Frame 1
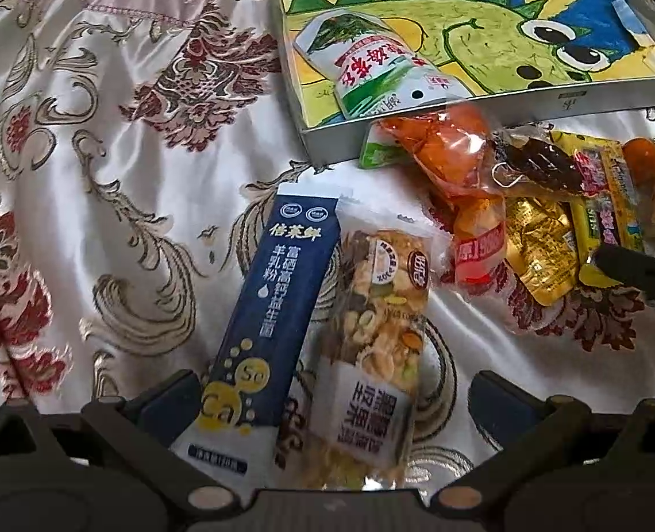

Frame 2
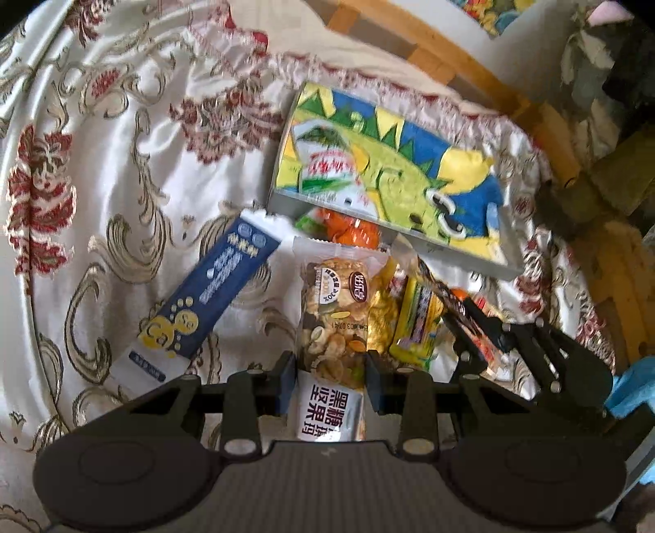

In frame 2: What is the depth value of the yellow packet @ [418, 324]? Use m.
0.298 meters
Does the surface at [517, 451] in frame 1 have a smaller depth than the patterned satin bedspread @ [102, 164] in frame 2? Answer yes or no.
yes
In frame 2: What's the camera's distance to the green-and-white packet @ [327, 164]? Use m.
0.319 meters
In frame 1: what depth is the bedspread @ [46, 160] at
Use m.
0.222 meters
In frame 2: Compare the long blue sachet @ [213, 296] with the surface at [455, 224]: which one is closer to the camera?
the long blue sachet @ [213, 296]
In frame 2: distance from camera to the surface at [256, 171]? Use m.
0.300 meters
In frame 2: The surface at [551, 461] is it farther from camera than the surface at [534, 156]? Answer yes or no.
no
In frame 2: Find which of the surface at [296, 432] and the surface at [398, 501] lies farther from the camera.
the surface at [296, 432]
